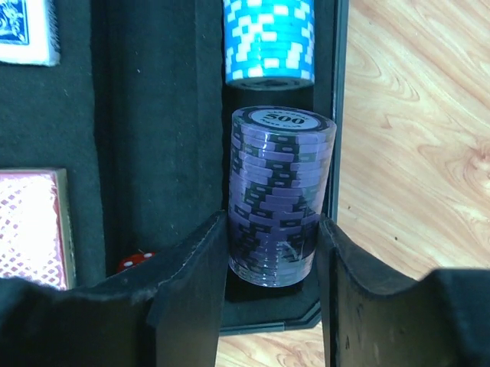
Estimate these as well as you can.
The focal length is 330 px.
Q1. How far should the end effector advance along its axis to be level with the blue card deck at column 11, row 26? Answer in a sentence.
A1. The blue card deck at column 11, row 26 lies ahead of the gripper tips, along the gripper axis, by 3.8 cm.

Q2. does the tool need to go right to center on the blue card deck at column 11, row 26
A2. nope

